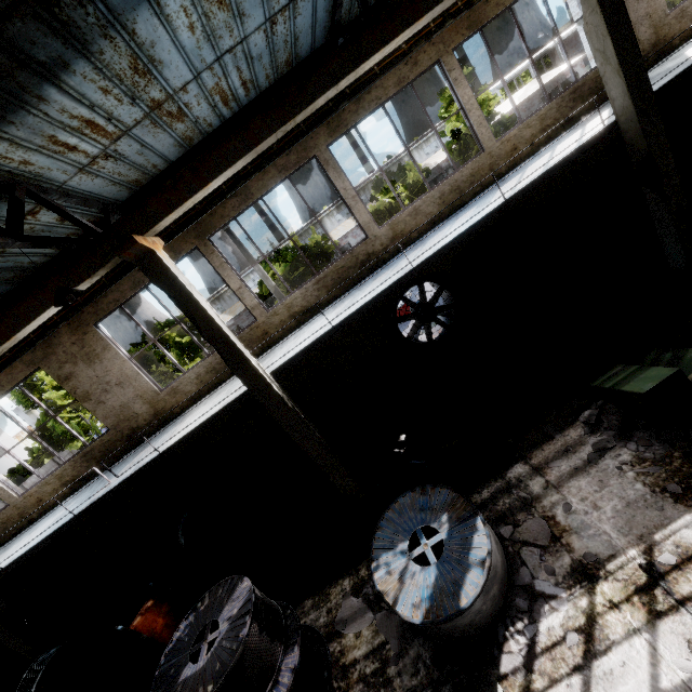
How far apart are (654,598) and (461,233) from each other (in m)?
6.88

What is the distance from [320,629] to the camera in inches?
265

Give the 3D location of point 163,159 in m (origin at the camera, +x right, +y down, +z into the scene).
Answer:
(-4.50, -4.61, 8.55)

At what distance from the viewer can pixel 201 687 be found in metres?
5.12

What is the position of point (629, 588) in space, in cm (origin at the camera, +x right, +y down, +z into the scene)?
(372, 318, 454)

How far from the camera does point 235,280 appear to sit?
9.95 m

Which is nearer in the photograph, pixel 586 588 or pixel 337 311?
pixel 586 588

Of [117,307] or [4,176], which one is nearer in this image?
[4,176]

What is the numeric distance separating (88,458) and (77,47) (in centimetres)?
1073

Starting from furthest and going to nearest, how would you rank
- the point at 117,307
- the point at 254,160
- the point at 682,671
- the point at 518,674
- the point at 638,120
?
1. the point at 117,307
2. the point at 254,160
3. the point at 638,120
4. the point at 518,674
5. the point at 682,671

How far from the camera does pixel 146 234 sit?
261 inches

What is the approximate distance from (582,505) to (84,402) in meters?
12.6

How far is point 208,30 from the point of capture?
5.81 meters

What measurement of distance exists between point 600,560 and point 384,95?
10909 mm

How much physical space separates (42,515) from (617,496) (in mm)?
15434

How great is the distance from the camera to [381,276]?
938 cm

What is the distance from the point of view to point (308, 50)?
336 inches

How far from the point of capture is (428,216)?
10.2 meters

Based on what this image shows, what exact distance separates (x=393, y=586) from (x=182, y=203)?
7.59 m

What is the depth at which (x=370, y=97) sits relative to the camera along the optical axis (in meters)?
9.15

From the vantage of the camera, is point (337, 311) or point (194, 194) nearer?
point (194, 194)

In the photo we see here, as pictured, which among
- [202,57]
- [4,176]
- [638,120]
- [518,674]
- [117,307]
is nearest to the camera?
[518,674]

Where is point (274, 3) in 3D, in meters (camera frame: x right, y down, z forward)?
(-1.31, -6.21, 6.28)
